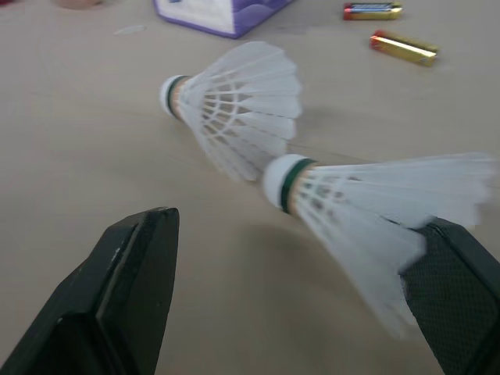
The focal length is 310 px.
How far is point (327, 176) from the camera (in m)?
0.11
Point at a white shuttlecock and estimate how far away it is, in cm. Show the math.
Pixel: (240, 105)
Edges: (198, 141), (288, 59)
Size in pixels = sqrt((288 - 198)^2 + (141 - 59)^2) = 122 px
Physical size ≈ 6.1 cm
Distance = focal length * physical size / size in pixels = 310 * 6.1 / 122 = 15.5 cm
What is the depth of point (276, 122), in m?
0.15
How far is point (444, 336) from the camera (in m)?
0.07
